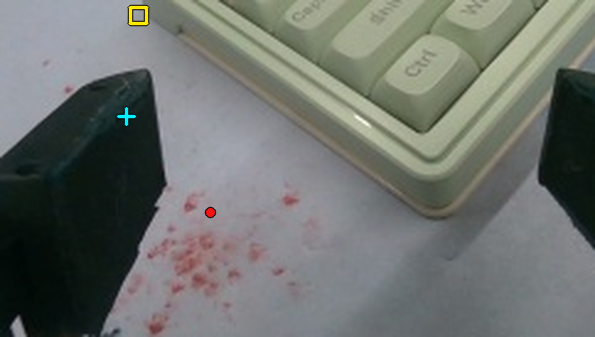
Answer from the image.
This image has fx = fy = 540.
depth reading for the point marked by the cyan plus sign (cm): 9
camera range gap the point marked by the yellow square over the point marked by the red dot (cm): 6
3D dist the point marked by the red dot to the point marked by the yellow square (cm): 10
